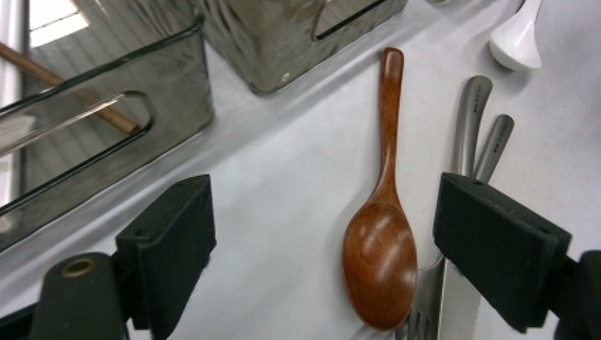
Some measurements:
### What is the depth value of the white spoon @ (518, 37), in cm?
24.3 cm.

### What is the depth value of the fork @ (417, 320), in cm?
16.3 cm.

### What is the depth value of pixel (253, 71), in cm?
18.0 cm.

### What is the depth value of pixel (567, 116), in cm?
23.6 cm.

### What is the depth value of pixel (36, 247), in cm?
14.8 cm.

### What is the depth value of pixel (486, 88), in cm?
22.6 cm.

